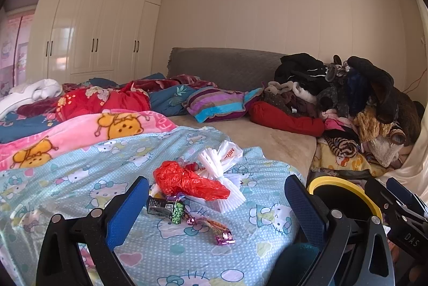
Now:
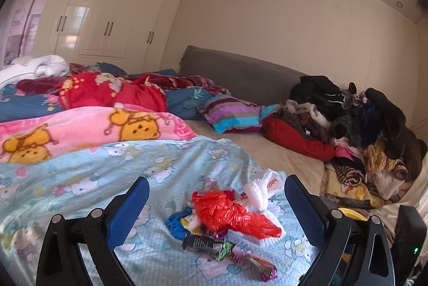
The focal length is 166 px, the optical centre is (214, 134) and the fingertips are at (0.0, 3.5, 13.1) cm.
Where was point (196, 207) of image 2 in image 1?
[154, 176]
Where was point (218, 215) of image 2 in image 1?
[168, 178]
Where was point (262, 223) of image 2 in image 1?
[212, 186]
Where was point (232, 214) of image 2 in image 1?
[180, 177]
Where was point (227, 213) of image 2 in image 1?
[175, 176]
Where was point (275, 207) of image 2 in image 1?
[237, 176]
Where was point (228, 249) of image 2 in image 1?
[180, 210]
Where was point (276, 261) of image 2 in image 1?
[236, 227]
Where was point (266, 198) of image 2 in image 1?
[221, 166]
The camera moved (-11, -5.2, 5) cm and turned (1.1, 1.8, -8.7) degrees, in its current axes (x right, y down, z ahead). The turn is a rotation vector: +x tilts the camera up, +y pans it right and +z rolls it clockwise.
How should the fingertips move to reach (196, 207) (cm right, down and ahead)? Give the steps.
In image 1: (154, 176)
Lens distortion: too large to triangulate
Depth by eye ≈ 25.0 cm
Right of the camera ≈ -3.0 cm
Down from the camera ≈ 12.0 cm
From the fingertips = (right, down, depth) - fingertips = (-3.0, 12.0, 25.0) - (0.0, 3.5, 13.1) = (-3.0, 8.5, 11.9) cm
Between the fingers? no
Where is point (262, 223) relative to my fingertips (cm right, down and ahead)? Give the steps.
In image 1: (212, 186)
Lens distortion: too large to triangulate
Depth by eye ≈ 24.4 cm
Right of the camera ≈ 8.1 cm
Down from the camera ≈ 15.1 cm
From the fingertips = (right, down, depth) - fingertips = (8.1, 15.1, 24.4) - (0.0, 3.5, 13.1) = (8.1, 11.6, 11.3) cm
Between the fingers? no
